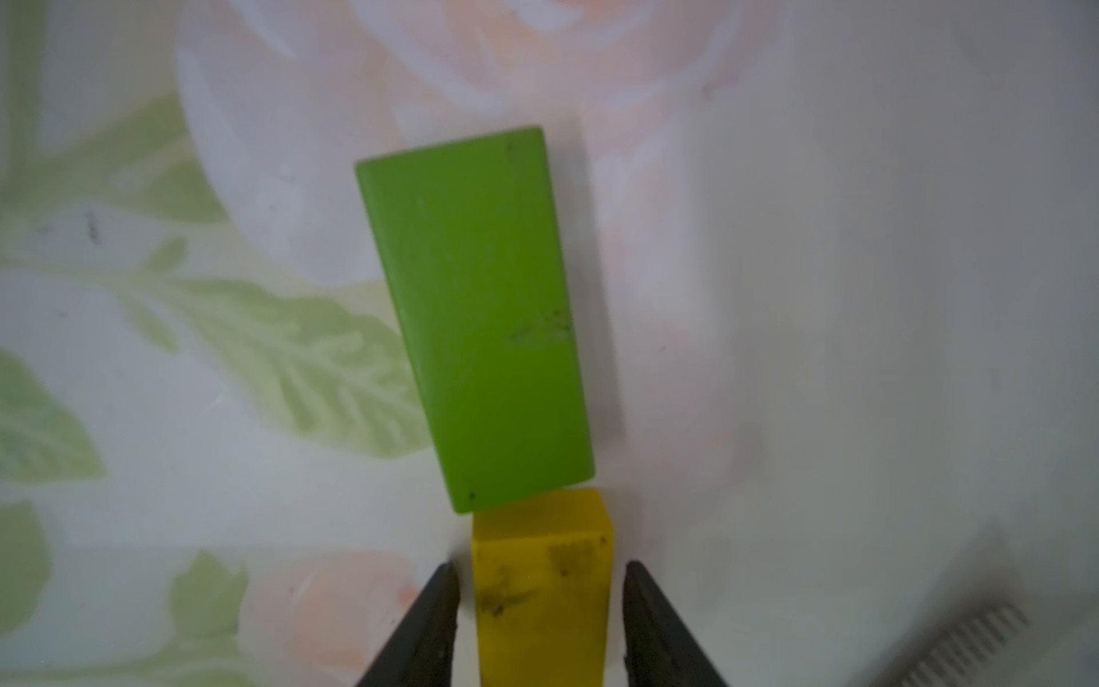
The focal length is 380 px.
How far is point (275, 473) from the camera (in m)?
0.087
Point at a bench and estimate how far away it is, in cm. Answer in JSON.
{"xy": [832, 297], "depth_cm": 9.2}
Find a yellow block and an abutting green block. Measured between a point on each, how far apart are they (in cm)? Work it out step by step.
Yellow block: pixel (542, 595), depth ≈ 8.5 cm
Abutting green block: pixel (475, 321), depth ≈ 7.1 cm
Difference across the image ≈ 5.7 cm
Depth difference = 8.5 - 7.1 = 1.4 cm
Distance = √(difference across the image² + depth difference²) = √(5.7² + 1.4²) = 5.9 cm
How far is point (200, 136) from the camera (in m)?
0.069
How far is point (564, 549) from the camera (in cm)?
8.2
